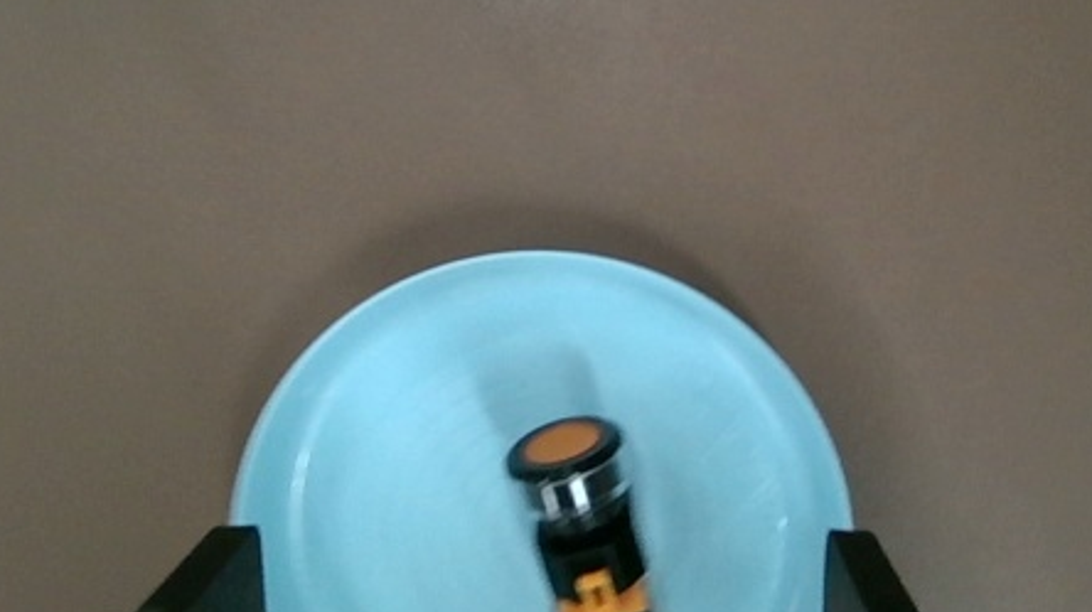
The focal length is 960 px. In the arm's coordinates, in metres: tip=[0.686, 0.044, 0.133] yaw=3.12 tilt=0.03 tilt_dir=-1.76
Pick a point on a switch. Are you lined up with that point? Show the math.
Switch: pixel (584, 544)
Going straight down, the gripper lands at: (568, 398)
Error right in the picture ≈ 0.005 m
Error up in the picture ≈ -0.034 m
Picture right, in the arm's axes = (cos(yaw), sin(yaw)) = (cos(3.12), sin(3.12)) = (-1.000, 0.022)
Picture up, in the arm's axes = (-sin(yaw), cos(yaw)) = (-0.022, -1.000)
Move = error right × picture right + error up × picture up = 0.005 × (-1.000, 0.022) + (-0.034) × (-0.022, -1.000) = (-0.004, 0.034) m
Target = tip + move = (0.686, 0.044) + (-0.004, 0.034) = (0.682, 0.078) m
Length of the move = √((-0.004)² + 0.034²) = 0.034 m
Lined up (within 0.02 m)? 0.034 ≥ 0.02, so no
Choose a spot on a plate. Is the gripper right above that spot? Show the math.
Plate: pixel (375, 534)
Going straight down, the gripper lands at: (568, 398)
Error right in the picture ≈ -0.062 m
Error up in the picture ≈ -0.043 m
Picture right, in the arm's axes = (cos(yaw), sin(yaw)) = (cos(3.12), sin(3.12)) = (-1.000, 0.022)
Picture up, in the arm's axes = (-sin(yaw), cos(yaw)) = (-0.022, -1.000)
Move = error right × picture right + error up × picture up = -0.062 × (-1.000, 0.022) + (-0.043) × (-0.022, -1.000) = (0.063, 0.042) m
Target = tip + move = (0.686, 0.044) + (0.063, 0.042) = (0.749, 0.086) m
Length of the move = √(0.063² + 0.042²) = 0.076 m
Lined up (within 0.02 m)? 0.076 ≥ 0.02, so no
